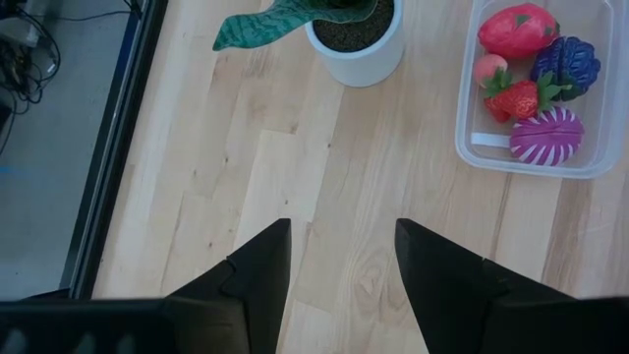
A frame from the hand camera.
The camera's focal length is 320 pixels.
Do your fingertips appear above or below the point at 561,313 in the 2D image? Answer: above
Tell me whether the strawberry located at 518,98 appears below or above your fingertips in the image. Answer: above
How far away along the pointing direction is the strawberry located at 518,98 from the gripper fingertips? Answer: around 18.9cm
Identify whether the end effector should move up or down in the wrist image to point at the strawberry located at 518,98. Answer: up
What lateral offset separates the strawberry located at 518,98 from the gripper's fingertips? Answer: right 16.6cm
